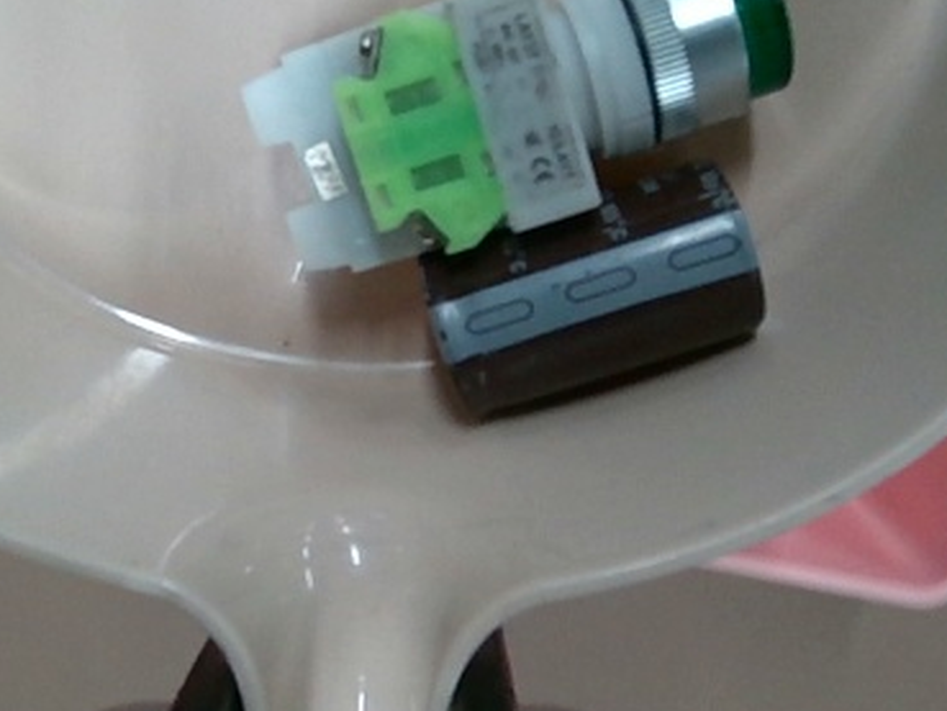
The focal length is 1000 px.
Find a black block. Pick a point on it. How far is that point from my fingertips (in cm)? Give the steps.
Where the fingertips would meet: at (356, 700), depth ≈ 16.4 cm
Black block: at (596, 314), depth ≈ 17.4 cm
Forward = object depth - fingertip depth = 17.4 - 16.4 = 1.0 cm
Right of the fingertips ≈ 4.1 cm
Down from the fingertips ≈ -6.4 cm
Straight-line distance = √(forward² + right² + down²) = √(1.0² + 4.1² + (-6.4)²) = 7.7 cm
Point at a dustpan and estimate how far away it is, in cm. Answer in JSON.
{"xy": [52, 85], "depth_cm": 18.7}
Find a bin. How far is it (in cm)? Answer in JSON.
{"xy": [896, 522], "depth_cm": 33.9}
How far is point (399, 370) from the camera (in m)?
0.193
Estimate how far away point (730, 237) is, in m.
0.171
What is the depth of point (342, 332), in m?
0.194
